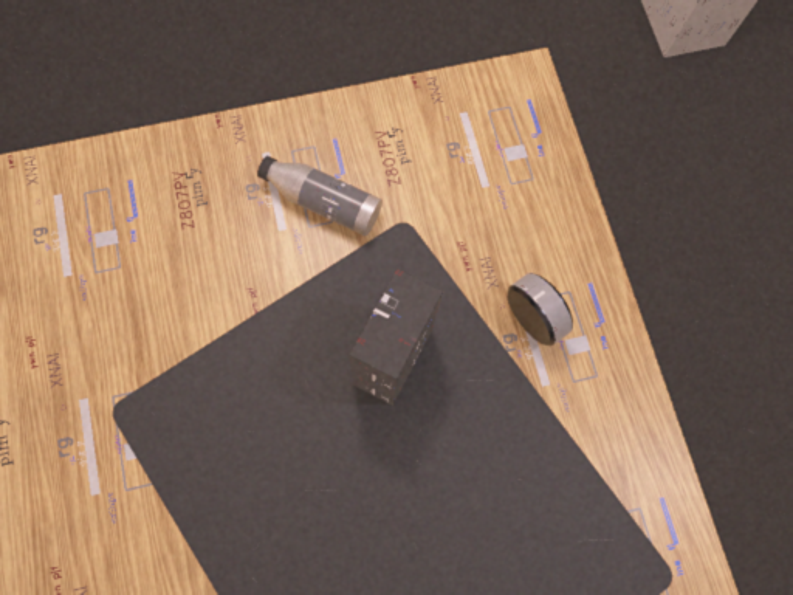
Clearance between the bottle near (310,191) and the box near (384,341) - 97 millimetres
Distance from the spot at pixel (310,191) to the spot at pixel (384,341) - 258 millimetres
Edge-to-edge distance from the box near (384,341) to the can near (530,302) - 94 millimetres
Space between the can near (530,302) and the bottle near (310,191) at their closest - 184 millimetres
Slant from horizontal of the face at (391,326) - 0 degrees
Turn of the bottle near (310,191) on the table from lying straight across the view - 26 degrees
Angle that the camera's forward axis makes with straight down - 17 degrees
